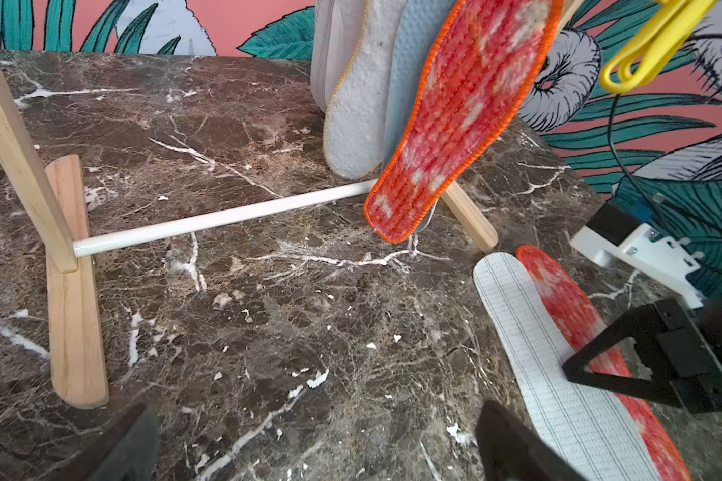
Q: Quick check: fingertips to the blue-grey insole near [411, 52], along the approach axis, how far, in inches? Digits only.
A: 9.7
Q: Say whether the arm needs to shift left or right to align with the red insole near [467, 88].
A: right
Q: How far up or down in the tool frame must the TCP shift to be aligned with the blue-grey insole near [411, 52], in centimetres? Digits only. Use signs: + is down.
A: -8.0
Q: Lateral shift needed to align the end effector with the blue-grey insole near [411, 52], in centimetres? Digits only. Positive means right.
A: 8.0
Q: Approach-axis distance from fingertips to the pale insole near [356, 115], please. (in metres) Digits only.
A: 0.295
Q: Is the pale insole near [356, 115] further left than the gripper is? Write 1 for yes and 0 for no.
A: 0
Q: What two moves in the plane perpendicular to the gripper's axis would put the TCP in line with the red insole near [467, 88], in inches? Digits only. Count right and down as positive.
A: 4.4, -2.3
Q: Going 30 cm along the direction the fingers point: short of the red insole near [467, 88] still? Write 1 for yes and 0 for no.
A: 0
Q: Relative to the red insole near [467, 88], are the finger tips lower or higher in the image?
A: lower
